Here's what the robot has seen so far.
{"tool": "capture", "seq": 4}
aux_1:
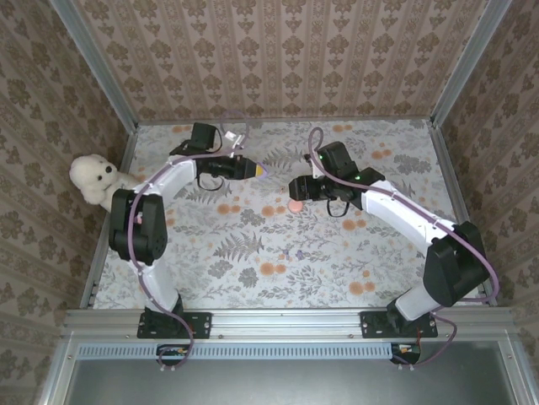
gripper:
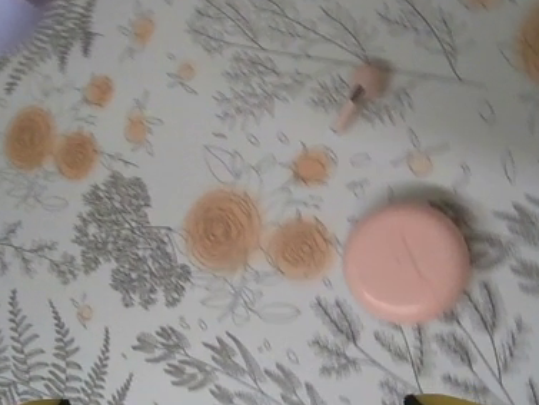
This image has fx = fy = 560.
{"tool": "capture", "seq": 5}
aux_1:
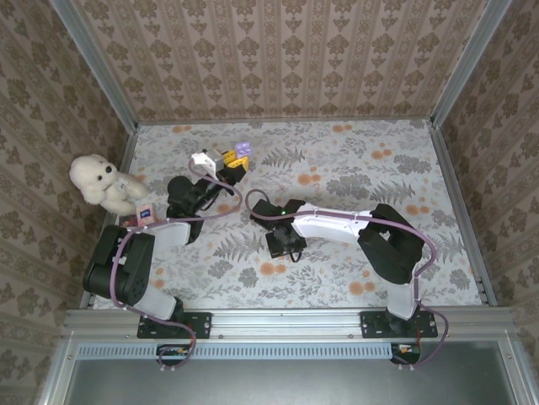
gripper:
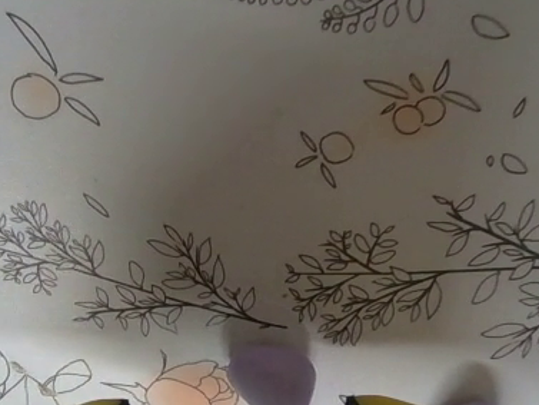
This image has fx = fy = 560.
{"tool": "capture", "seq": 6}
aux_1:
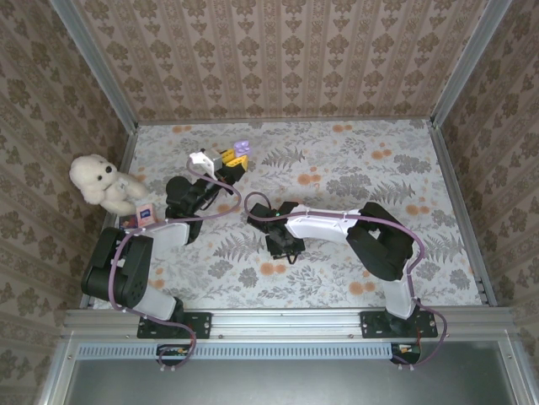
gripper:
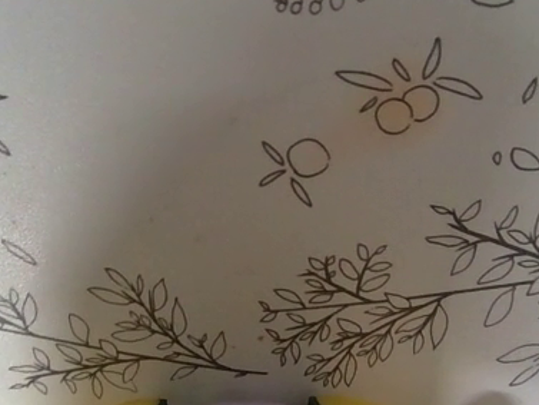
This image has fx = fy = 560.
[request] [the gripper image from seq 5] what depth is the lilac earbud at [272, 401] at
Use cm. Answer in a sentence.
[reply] Along the camera's viewing axis, the lilac earbud at [272, 401] is 10.0 cm out.
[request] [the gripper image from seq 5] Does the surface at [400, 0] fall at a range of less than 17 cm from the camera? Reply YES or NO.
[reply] YES.
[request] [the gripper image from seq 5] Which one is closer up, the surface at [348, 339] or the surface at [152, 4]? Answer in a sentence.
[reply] Looking at the surface at [348, 339] and the surface at [152, 4], what sits nearer the lens is the surface at [152, 4].
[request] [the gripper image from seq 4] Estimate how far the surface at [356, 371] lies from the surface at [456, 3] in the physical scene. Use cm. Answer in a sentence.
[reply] Measured point to point, the surface at [456, 3] and the surface at [356, 371] are 16.6 cm apart.
